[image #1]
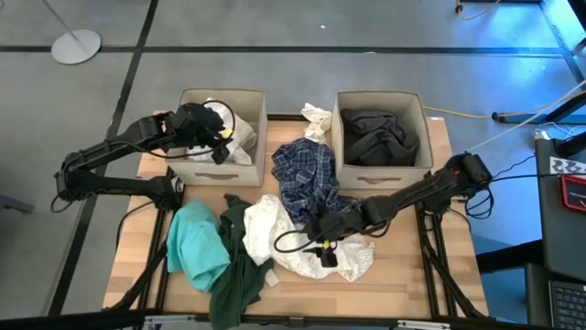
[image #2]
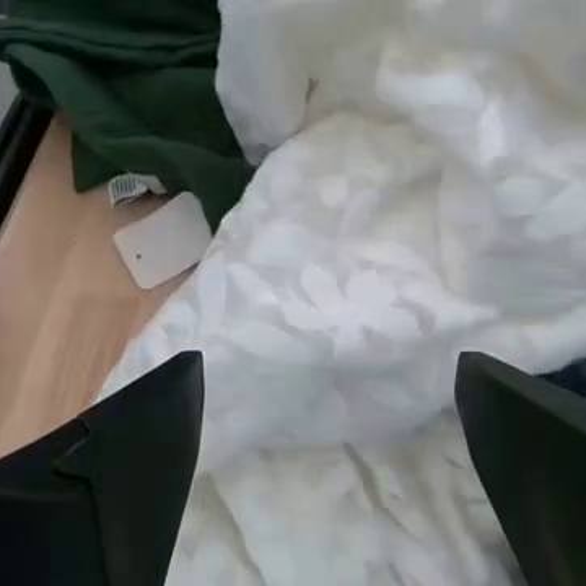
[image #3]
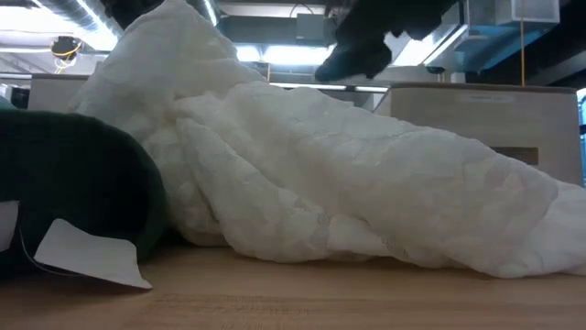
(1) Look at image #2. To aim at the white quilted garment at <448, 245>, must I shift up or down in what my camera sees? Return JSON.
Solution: {"value": "up"}
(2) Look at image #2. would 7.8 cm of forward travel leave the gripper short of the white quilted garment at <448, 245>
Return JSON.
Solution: {"value": false}
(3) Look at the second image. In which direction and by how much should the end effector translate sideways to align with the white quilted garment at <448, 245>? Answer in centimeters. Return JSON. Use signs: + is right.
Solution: {"right_cm": 3.6}
